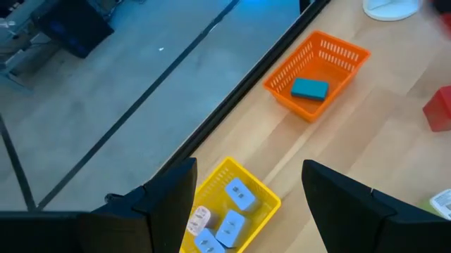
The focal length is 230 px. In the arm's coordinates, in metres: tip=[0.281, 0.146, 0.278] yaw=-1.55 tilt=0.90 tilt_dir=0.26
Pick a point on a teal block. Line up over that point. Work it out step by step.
Teal block: pixel (310, 88)
Spot straight below the gripper: (288, 229)
Offset right in the picture: about 0.072 m
Offset up in the picture: about 0.233 m
Picture right, in the arm's axes = (cos(yaw), sin(yaw)) = (cos(-1.55), sin(-1.55)) = (0.021, -1.000)
Picture up, in the arm's axes = (-sin(yaw), cos(yaw)) = (1.000, 0.021)
Move = offset right * picture right + offset up * picture up = 0.072 * (0.021, -1.000) + 0.233 * (1.000, 0.021) = (0.235, -0.067) m
New position = tip + move = (0.281, 0.146) + (0.235, -0.067) = (0.516, 0.079) m
Distance to move = sqrt(0.235^2 + (-0.067)^2) = 0.244 m
Lined up before the move (within 0.02 m)? 0.244 >= 0.02, so no
